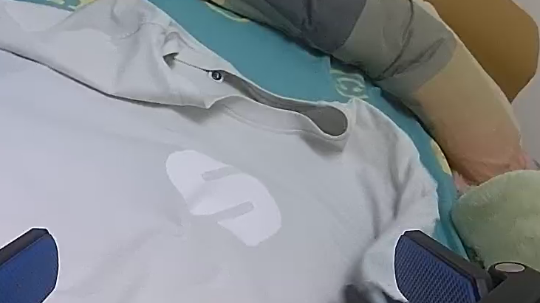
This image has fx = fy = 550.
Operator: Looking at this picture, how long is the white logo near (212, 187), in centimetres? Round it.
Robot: 10
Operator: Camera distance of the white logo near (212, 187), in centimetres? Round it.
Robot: 41
